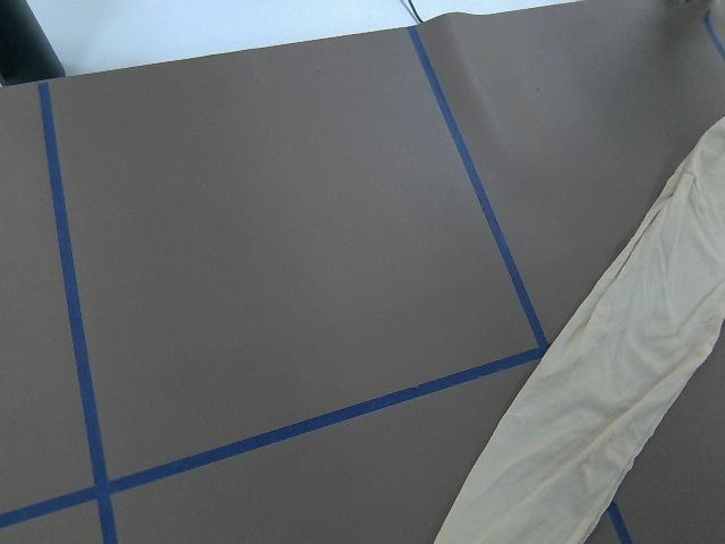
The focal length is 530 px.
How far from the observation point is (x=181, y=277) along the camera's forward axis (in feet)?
1.557

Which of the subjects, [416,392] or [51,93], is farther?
[51,93]

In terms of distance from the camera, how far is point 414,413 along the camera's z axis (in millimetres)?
463

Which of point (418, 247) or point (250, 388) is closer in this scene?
point (250, 388)

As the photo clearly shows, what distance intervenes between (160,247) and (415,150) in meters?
0.273

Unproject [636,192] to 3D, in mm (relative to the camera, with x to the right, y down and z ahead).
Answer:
(299, -91, 577)

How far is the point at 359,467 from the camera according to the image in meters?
0.442

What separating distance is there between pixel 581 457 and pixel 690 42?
0.550 metres

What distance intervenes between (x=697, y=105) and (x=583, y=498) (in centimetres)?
48.5

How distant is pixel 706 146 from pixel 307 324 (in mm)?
511

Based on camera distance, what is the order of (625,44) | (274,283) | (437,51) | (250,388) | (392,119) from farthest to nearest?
(625,44)
(437,51)
(392,119)
(274,283)
(250,388)

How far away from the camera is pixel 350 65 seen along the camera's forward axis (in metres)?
0.581

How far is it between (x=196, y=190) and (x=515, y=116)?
1.165 ft

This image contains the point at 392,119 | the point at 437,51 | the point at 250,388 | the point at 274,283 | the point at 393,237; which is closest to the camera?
the point at 250,388

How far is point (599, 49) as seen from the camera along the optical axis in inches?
25.33

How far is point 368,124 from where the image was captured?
1.832ft

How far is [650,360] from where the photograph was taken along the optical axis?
0.508 meters

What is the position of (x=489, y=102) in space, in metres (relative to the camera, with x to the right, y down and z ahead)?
(0.142, -0.193, 0.591)

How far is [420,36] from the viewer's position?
1.997 ft

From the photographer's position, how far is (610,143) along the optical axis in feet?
1.954

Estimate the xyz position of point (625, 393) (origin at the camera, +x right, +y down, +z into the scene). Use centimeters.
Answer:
(24.6, 11.1, 49.3)

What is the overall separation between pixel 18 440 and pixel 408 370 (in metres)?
0.321
